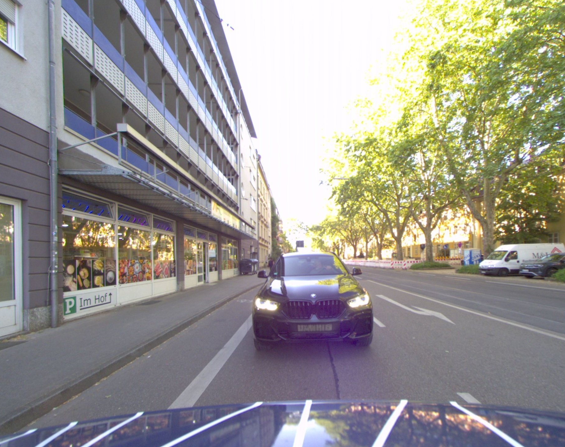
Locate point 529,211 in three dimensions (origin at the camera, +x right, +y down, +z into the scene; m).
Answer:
(26.31, -1.35, 27.64)

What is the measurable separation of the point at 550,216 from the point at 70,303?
3701 cm

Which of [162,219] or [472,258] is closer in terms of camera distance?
[162,219]

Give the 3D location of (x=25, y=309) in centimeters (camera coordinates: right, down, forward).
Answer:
(-464, 162, 549)

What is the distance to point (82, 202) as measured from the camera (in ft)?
25.0

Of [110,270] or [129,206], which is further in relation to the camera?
[129,206]

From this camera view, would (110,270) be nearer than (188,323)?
No

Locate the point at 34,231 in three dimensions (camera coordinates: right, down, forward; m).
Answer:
(-4.64, 0.21, 5.87)

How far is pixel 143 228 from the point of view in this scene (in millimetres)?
11658

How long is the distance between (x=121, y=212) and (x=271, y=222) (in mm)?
46300

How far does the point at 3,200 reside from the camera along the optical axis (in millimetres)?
5366

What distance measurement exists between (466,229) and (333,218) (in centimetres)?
3396

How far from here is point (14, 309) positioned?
5.41 meters

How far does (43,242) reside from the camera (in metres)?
6.02

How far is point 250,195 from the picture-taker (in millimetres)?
31668

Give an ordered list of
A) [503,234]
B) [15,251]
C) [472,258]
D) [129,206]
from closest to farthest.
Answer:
[15,251] < [129,206] < [472,258] < [503,234]

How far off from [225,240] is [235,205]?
5.17m

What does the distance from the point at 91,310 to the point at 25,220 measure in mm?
2648

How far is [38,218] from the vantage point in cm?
601

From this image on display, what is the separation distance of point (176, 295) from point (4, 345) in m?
6.78

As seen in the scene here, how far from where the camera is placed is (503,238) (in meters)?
28.8

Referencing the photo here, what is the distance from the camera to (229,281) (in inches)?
721

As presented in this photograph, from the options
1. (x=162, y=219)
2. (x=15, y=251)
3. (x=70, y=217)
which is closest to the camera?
(x=15, y=251)
